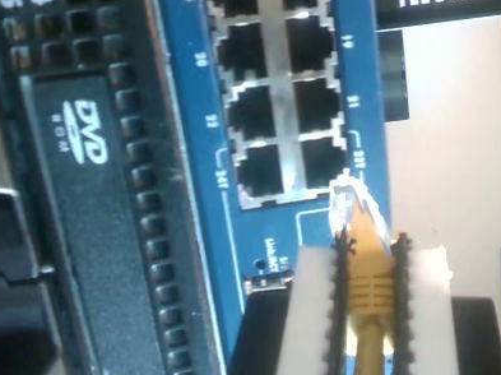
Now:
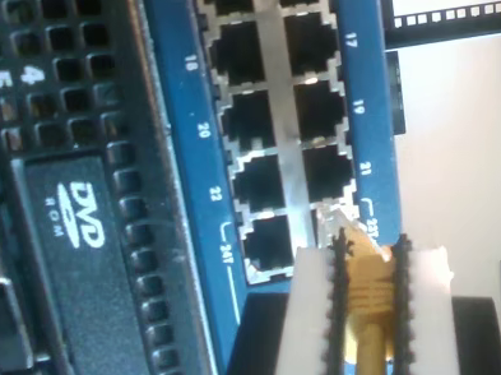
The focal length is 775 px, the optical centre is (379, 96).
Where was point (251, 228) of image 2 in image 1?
[244, 156]
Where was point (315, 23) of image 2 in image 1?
out of view
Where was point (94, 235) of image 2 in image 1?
[98, 152]
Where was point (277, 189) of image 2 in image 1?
[268, 119]
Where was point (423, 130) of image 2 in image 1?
[427, 117]
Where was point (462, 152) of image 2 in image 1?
[465, 139]
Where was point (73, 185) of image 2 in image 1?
[77, 103]
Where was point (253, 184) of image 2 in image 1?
[246, 114]
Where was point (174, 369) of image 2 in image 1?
[170, 283]
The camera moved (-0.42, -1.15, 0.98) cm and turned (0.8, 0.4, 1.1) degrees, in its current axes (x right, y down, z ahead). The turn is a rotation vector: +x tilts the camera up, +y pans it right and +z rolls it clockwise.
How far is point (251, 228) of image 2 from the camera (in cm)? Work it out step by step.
In image 1: (244, 156)
Lens distortion: small
Without the rotation = (244, 156) rotated by (-0.8, -0.4, -1.1) degrees = (240, 170)
Disparity in y = 170 - 228 = -58 px
Pixels from centre = 170 - 96 = 74 px
Depth = (focal length · move down - pixels from centre · move ahead) / disparity = (775 · (-1.15) - 74 · 0.98) / (-58) = (-891.25 - 72.52) / (-58) = -963.77 / (-58) = 16.6 cm
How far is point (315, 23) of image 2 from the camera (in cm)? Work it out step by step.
In image 1: out of view, so can't triangulate
Depth ≈ 15.2 cm
